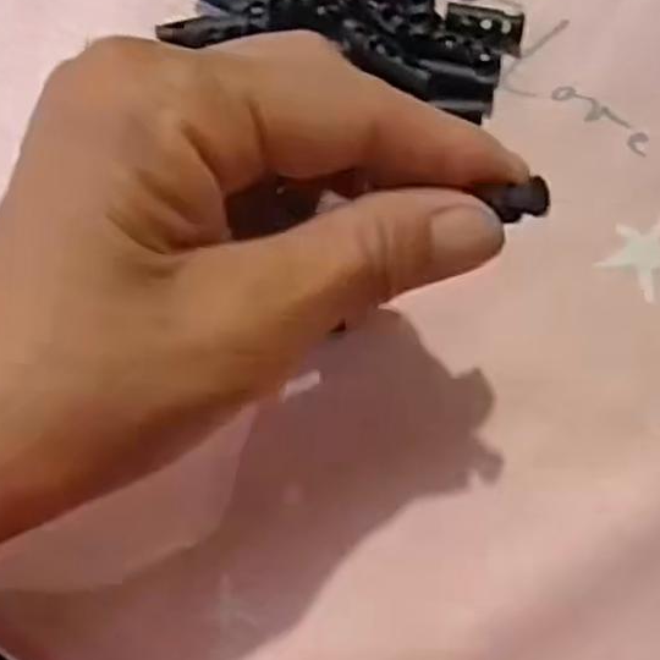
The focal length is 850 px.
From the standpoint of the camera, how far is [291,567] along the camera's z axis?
23.0 cm

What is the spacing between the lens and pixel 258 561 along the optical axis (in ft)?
0.76

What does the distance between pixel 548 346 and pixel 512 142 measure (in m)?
0.06

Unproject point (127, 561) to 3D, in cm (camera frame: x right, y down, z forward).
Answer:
(-5.6, 6.4, 23.1)

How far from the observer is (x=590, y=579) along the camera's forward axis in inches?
9.13

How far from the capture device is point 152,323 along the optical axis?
0.15 metres

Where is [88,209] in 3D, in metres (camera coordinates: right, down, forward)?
(-0.041, -0.020, 0.149)

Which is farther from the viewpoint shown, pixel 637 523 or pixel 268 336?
pixel 637 523

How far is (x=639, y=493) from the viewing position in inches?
9.37

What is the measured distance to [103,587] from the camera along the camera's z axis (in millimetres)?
230

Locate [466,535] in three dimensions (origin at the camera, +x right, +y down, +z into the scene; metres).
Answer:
(0.038, 0.058, 0.234)

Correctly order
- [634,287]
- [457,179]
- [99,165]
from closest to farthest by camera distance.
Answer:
[99,165], [457,179], [634,287]

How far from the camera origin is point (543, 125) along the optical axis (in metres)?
0.27

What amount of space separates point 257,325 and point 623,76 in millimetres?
173

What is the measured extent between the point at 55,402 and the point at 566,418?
152 mm

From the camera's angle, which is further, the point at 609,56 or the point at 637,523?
the point at 609,56

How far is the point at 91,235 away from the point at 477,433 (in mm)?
133

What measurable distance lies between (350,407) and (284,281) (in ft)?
0.28

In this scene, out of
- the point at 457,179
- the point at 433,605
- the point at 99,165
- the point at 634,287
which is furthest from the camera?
the point at 634,287

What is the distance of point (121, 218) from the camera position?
15.0 cm

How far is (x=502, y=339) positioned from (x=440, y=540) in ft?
0.20

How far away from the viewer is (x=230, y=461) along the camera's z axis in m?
0.23
